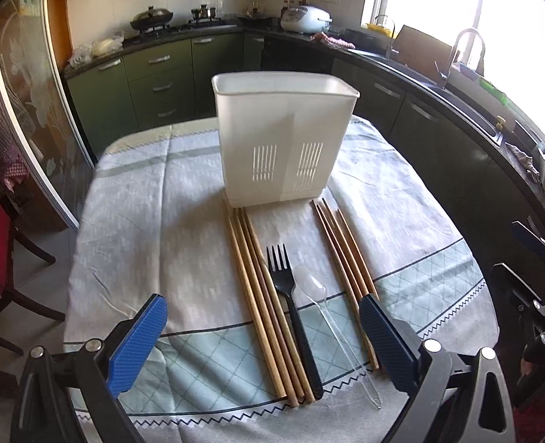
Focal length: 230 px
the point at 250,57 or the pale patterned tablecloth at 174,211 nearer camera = the pale patterned tablecloth at 174,211
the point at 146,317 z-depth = 8 centimetres
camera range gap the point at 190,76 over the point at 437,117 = 74 centimetres
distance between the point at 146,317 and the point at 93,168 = 179 centimetres
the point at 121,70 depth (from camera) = 102 centimetres
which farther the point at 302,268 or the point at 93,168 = the point at 93,168
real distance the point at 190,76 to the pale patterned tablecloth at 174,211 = 156 centimetres
